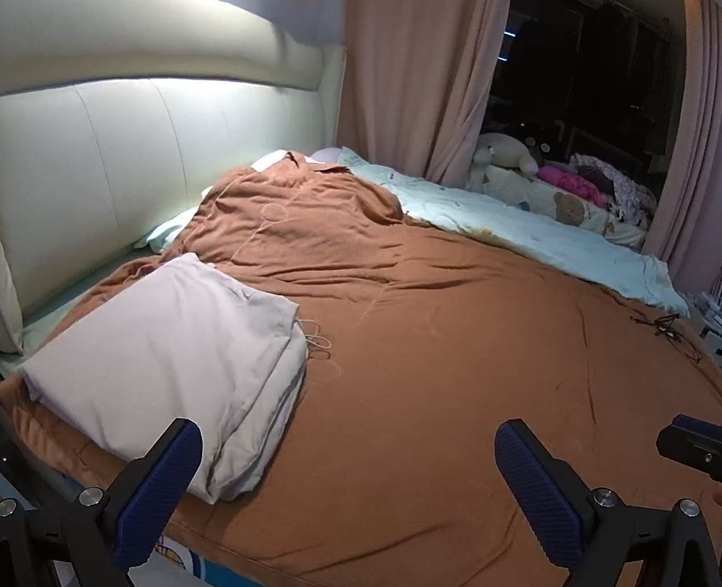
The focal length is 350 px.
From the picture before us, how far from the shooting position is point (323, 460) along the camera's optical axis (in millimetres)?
344

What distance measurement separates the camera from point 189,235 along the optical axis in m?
0.666

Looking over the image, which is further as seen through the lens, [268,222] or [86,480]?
[268,222]

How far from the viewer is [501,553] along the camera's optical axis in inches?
10.35

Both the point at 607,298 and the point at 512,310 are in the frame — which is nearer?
the point at 512,310

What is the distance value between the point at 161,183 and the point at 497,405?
0.768 metres

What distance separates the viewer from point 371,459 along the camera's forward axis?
0.358 metres

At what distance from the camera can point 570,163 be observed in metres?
1.775

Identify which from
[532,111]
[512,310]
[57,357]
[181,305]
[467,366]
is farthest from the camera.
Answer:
[532,111]

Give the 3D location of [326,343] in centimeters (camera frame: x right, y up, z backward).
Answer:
(-5.2, -7.6, -52.7)

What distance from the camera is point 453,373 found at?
1.716 feet

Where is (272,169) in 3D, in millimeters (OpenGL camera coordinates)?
(-239, 344, -908)

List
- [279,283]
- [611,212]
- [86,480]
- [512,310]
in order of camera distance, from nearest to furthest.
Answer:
1. [86,480]
2. [279,283]
3. [512,310]
4. [611,212]

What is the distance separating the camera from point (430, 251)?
0.956m

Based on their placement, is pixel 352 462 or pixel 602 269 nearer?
pixel 352 462

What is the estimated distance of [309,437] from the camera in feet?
1.207

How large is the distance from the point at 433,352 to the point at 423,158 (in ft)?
4.398

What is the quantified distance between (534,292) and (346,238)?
0.515m

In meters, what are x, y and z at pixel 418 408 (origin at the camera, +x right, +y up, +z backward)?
(0.077, -0.150, -0.445)

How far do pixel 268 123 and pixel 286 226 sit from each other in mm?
565

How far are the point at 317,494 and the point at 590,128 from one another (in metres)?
2.699

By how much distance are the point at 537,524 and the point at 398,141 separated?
5.808ft

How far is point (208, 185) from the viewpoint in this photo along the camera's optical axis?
2.685 feet
